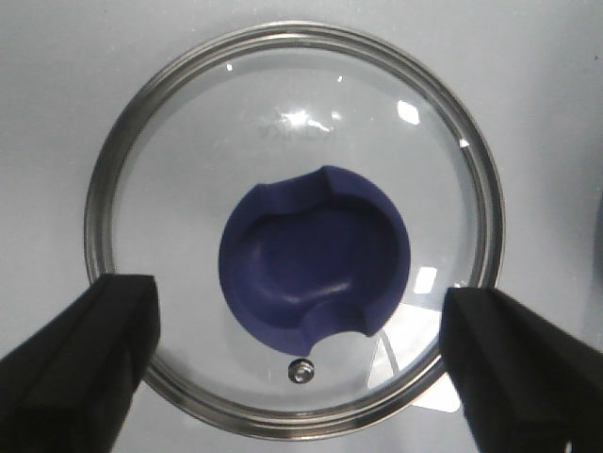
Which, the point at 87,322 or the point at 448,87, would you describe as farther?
the point at 448,87

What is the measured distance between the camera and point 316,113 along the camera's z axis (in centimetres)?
20.1

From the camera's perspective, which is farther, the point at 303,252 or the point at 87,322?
the point at 303,252

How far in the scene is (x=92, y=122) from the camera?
7.63 inches

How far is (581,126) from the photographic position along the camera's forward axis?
21.1 cm

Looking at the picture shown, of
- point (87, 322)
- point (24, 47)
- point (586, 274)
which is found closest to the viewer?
point (87, 322)

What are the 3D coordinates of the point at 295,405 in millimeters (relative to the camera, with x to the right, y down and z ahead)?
(-3, 90, 210)

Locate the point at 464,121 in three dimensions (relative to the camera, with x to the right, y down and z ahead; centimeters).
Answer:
(7.1, -3.7, 20.5)

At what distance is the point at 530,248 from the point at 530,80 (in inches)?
2.98

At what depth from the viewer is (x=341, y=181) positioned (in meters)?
0.14

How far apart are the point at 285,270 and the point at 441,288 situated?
3.59 inches

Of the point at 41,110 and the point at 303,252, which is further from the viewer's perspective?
the point at 41,110

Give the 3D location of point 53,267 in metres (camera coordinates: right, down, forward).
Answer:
(-0.105, 0.026, 0.196)

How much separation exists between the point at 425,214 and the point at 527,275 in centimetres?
5.6

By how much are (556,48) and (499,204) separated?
0.245 ft

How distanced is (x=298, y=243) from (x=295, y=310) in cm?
2.2

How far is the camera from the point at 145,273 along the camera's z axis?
199 mm

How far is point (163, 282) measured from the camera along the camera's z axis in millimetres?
200

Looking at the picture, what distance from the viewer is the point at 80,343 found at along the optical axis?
0.258 feet

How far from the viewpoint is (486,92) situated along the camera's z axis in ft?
0.68

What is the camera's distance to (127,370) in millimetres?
84

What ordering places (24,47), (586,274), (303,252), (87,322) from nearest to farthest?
(87,322) → (303,252) → (24,47) → (586,274)
